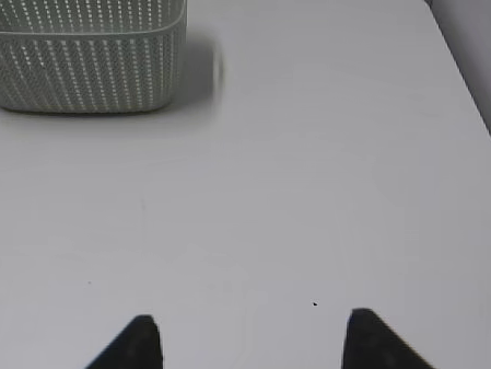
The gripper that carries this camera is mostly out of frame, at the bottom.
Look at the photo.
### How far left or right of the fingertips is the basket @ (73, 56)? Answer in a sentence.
That's 141 millimeters left.

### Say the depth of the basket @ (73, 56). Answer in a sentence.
I'd estimate 441 millimeters.

